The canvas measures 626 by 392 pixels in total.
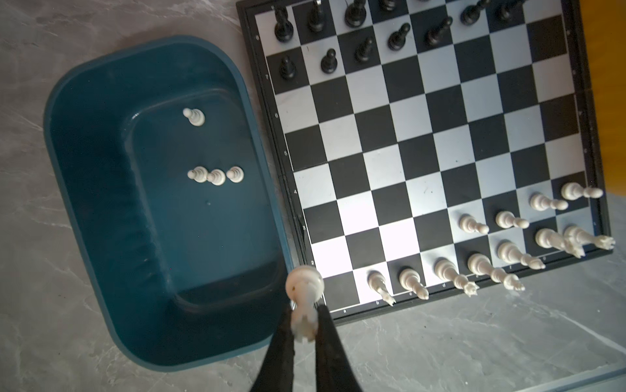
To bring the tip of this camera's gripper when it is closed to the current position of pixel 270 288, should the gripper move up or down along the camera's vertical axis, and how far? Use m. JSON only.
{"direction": "down", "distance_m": 0.049}

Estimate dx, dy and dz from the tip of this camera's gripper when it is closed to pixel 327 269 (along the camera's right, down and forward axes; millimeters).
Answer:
(24, 24, 133)

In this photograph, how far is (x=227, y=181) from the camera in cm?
23.7

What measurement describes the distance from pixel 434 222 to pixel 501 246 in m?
0.073

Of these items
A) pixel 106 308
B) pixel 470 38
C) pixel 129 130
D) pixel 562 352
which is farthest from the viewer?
pixel 562 352

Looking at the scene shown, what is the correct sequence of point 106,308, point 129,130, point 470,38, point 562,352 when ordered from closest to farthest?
point 106,308, point 470,38, point 129,130, point 562,352

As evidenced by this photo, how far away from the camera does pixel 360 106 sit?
21.5 centimetres

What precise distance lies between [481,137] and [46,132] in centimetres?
38.2

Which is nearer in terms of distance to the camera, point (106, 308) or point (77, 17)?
point (106, 308)

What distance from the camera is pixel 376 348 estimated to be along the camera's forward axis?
25.6 cm

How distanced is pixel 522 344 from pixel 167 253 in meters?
0.420

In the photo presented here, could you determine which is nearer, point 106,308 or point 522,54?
point 106,308

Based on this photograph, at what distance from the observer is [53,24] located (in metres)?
0.231

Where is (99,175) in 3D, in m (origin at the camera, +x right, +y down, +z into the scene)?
(-0.192, -0.014, 0.205)

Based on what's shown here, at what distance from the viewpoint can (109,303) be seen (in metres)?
0.186

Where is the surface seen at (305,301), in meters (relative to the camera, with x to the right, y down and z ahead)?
(0.000, 0.043, 0.092)

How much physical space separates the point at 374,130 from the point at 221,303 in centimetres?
23.9

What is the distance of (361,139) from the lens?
0.713ft

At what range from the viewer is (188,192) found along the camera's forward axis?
0.239m

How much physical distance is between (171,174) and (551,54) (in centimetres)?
39.8

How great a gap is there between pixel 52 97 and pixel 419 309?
39.2 centimetres

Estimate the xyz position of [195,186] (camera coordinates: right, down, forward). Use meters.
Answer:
(-0.119, -0.005, 0.238)

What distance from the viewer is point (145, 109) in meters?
0.228

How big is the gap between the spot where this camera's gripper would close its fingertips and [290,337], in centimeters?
2.1

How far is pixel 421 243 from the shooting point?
225 millimetres

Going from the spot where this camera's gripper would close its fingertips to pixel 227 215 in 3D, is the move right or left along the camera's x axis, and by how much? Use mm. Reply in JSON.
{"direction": "left", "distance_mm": 85}
